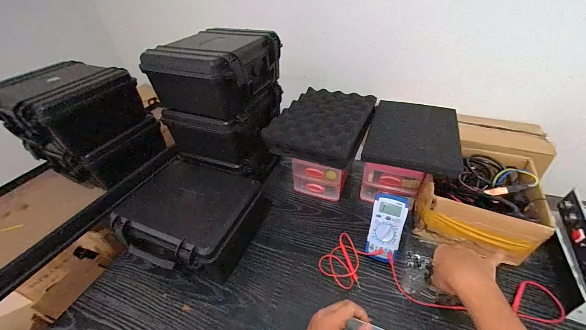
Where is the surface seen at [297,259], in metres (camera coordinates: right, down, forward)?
(0.010, 0.214, 0.566)

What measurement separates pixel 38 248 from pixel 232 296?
0.41 meters

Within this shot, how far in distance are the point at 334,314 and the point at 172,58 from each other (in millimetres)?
594

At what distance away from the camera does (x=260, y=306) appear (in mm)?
488

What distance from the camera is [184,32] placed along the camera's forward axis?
1094 millimetres

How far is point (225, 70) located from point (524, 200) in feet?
2.17

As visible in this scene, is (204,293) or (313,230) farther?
(313,230)

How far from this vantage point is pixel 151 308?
49.9cm

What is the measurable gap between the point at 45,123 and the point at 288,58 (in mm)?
1026

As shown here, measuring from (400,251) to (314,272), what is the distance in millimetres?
190

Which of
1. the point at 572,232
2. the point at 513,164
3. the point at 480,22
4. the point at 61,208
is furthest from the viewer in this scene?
the point at 480,22

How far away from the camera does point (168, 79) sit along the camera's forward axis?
595mm

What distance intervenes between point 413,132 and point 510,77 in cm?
90.6

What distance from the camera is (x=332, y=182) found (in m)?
0.65

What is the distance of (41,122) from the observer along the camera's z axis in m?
0.52

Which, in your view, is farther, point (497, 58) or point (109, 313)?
point (497, 58)

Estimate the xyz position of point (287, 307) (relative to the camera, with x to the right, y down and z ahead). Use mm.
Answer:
(-11, 275, 483)

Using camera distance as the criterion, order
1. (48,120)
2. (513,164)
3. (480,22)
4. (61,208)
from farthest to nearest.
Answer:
(480,22), (61,208), (513,164), (48,120)

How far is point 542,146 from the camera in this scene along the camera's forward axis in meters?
0.79

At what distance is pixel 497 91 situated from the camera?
4.014ft

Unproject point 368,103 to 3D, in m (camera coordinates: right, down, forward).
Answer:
(0.189, -0.155, 0.627)

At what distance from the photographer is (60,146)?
0.56 meters

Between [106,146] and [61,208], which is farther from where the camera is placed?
[61,208]
